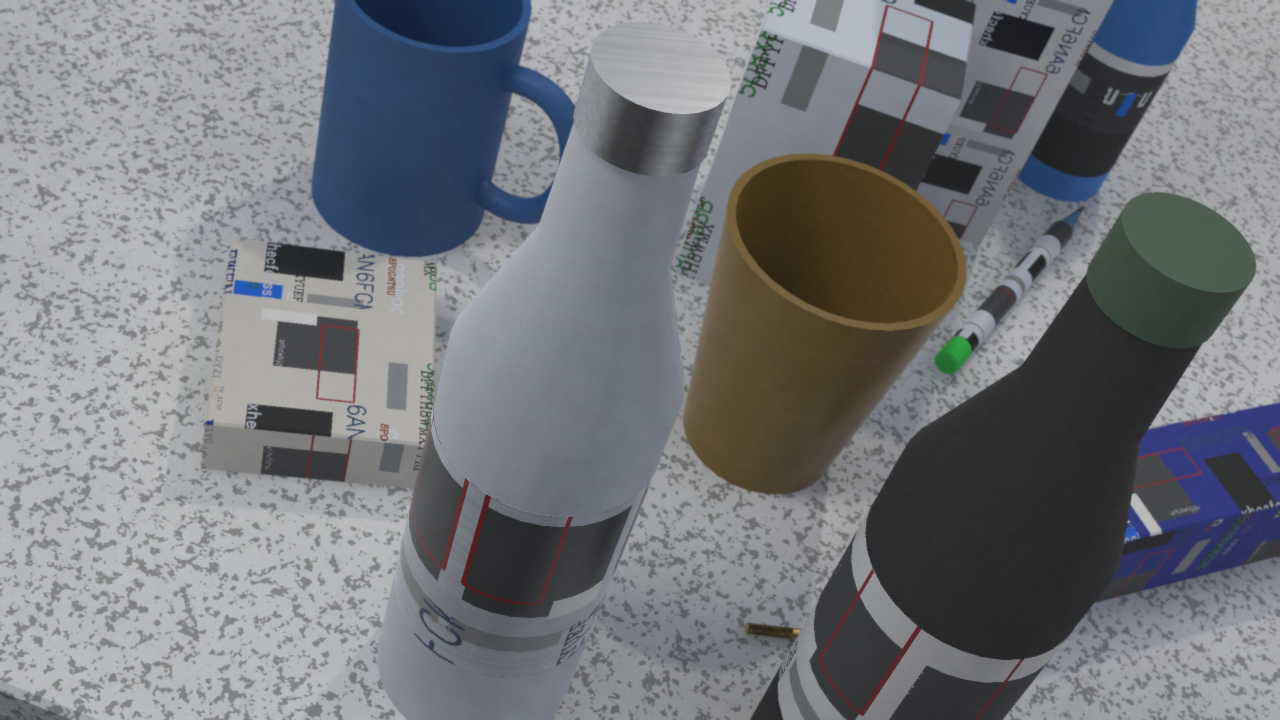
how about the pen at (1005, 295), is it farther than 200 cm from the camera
no
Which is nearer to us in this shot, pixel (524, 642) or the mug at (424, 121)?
pixel (524, 642)
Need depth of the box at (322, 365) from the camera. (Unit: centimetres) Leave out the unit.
53.2
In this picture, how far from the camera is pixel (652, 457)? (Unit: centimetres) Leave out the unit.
39.9
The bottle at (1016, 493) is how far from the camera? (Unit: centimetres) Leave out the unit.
37.4
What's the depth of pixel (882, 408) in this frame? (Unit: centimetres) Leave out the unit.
61.7
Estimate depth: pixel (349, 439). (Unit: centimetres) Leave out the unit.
51.6
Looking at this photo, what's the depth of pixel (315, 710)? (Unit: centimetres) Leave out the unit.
47.5
